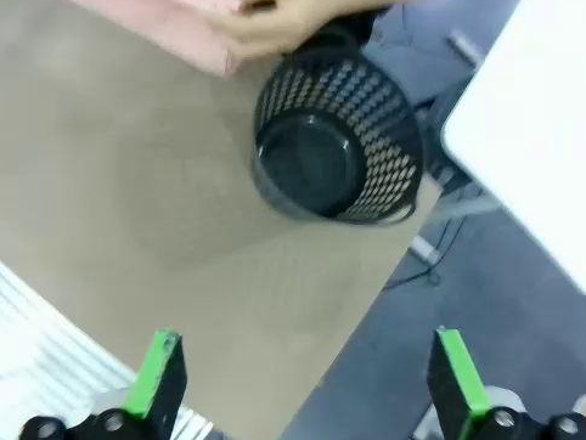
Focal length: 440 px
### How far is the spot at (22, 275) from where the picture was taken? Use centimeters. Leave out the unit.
63.1

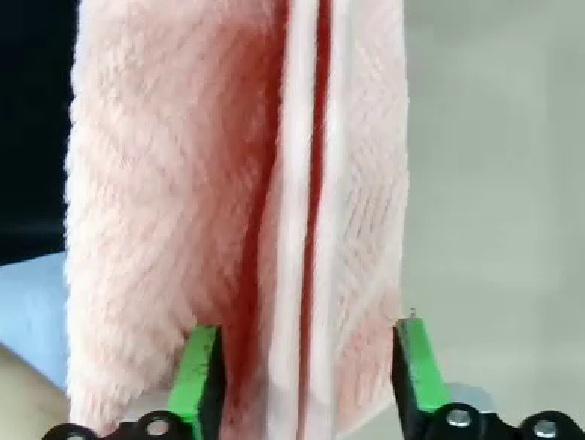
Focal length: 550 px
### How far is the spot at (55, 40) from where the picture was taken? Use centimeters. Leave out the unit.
46.0

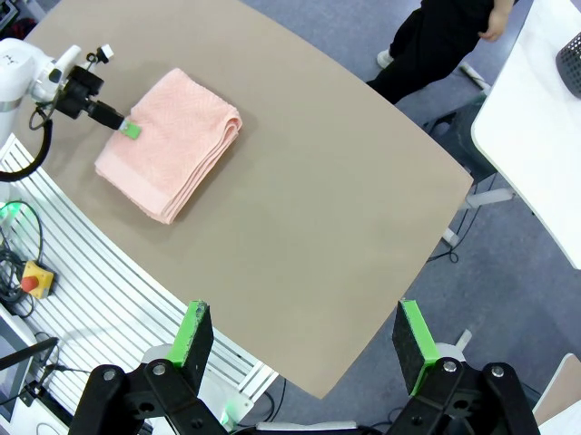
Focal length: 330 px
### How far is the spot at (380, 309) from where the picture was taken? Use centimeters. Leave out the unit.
64.4

